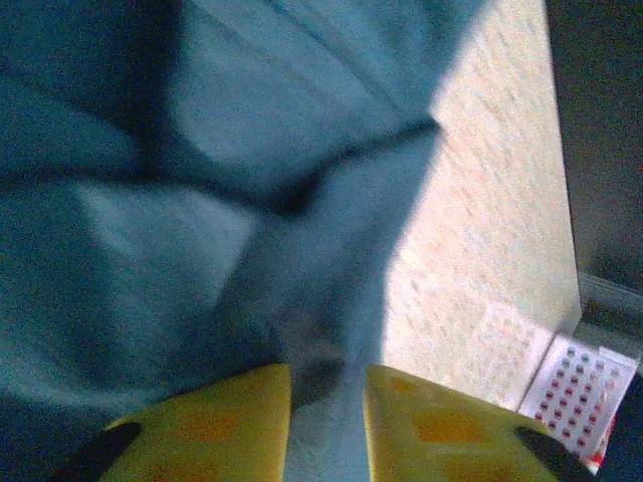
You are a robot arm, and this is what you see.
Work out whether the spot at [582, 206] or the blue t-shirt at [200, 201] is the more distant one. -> the spot at [582, 206]
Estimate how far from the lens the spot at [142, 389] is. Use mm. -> 77 mm
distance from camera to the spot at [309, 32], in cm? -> 8.2 cm
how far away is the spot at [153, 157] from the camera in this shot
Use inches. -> 2.8 in
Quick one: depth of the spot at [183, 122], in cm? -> 6.9 cm
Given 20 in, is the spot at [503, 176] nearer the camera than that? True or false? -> true
